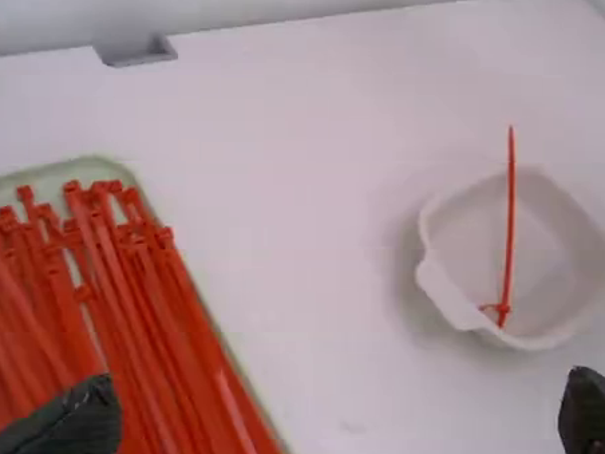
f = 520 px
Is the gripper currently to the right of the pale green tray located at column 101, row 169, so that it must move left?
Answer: Yep.
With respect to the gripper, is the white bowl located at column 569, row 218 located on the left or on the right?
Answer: Confirmed: right.
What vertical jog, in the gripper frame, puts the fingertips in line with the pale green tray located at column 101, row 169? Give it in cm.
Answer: Shift 6.7 cm down.
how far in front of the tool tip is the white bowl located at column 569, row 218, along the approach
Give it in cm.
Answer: Looks like 36.4 cm.
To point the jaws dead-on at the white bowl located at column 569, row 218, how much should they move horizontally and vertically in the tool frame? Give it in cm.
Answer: It's 21.5 cm right and 15.1 cm down.
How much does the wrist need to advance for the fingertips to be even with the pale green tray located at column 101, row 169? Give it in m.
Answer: Estimated 0.278 m.
